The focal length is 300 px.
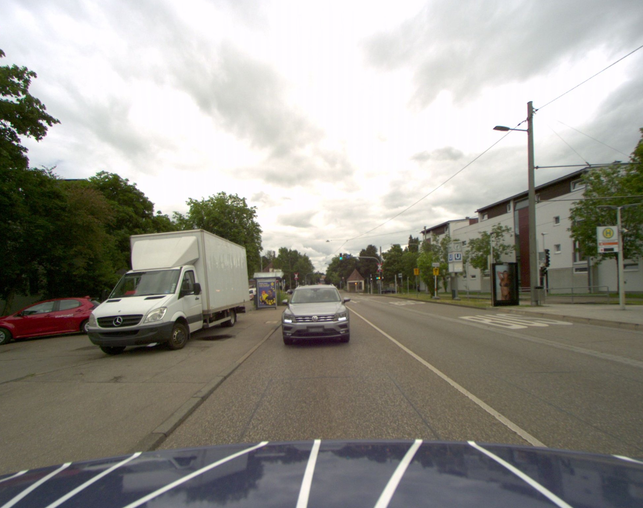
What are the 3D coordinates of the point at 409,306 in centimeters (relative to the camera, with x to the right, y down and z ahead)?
(665, 404, 2265)

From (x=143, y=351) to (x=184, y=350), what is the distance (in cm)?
130

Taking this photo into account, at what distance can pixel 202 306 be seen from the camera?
355 inches

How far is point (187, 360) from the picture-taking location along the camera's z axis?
6.79 metres

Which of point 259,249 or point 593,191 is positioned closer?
point 593,191

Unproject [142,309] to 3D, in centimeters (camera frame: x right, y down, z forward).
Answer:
(-427, 133, 696)

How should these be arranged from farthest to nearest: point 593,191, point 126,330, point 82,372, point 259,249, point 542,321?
point 259,249, point 593,191, point 542,321, point 126,330, point 82,372

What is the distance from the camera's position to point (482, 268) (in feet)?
116

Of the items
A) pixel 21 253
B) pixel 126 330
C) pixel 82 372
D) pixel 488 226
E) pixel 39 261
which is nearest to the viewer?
pixel 82 372

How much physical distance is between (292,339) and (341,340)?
1.34 meters

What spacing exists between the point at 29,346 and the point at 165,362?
7.15m

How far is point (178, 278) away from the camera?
9.09m

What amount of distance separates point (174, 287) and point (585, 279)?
33.1 m

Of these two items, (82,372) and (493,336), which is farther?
(493,336)

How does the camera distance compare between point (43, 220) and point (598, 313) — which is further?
point (43, 220)

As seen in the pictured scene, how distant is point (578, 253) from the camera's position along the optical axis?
2762 centimetres

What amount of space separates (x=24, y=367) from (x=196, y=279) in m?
4.38

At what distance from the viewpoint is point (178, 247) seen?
8909 millimetres

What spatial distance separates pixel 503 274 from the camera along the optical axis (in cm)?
1596

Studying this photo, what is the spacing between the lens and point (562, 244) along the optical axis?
96.3 ft

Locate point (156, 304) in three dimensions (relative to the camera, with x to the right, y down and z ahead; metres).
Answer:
(-4.08, 1.26, 7.21)

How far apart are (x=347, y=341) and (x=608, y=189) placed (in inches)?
999

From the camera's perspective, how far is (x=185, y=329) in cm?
782
